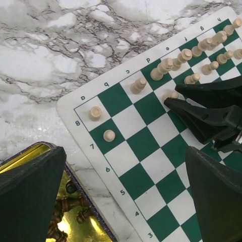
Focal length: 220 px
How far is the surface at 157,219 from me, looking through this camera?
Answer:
About 300 millimetres.
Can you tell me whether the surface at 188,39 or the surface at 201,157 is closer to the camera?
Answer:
The surface at 201,157.
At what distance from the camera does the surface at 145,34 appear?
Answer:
About 330 millimetres.
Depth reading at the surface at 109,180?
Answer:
About 295 millimetres.
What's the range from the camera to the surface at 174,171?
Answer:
About 311 millimetres.
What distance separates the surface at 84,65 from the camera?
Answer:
About 310 millimetres.
